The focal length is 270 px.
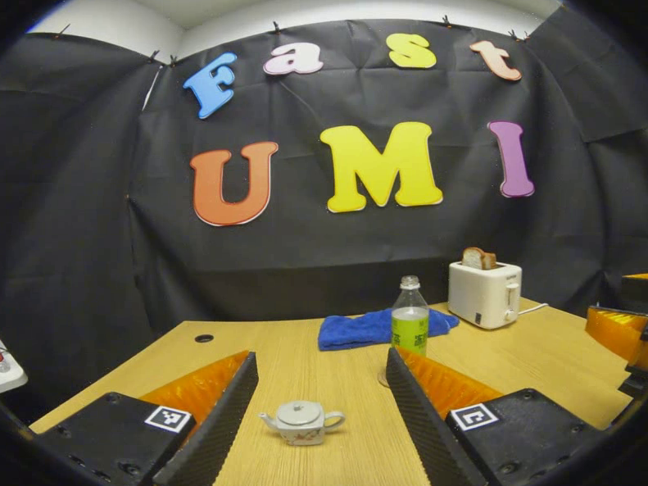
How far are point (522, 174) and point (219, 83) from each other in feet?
3.836

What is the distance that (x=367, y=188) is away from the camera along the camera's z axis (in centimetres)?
72.9

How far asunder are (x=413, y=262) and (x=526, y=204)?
1.469 ft

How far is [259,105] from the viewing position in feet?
2.578

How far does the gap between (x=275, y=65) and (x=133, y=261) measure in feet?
3.238

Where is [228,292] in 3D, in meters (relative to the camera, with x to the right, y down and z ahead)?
(-0.293, 0.171, 0.751)

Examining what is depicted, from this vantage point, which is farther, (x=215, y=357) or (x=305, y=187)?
(x=305, y=187)

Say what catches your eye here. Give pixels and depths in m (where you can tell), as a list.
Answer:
- white toaster (484, 295): 0.498 m
- green-labelled water bottle (409, 328)
- coaster (381, 378)
- folded blue cloth (369, 328): 0.569 m
- small white teapot (302, 422): 0.220 m
- wooden table (533, 365)

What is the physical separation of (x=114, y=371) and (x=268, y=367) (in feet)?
1.133

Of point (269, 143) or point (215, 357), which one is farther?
point (269, 143)

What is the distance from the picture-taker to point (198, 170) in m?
0.787

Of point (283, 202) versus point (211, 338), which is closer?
point (211, 338)

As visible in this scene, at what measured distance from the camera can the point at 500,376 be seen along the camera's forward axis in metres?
0.308

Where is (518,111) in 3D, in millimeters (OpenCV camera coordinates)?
(689, -528, 614)

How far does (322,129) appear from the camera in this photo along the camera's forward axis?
0.753m

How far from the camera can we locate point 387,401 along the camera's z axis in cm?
31.7

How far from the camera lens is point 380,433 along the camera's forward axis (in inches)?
9.66

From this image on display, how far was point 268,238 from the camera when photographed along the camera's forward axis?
74.5cm
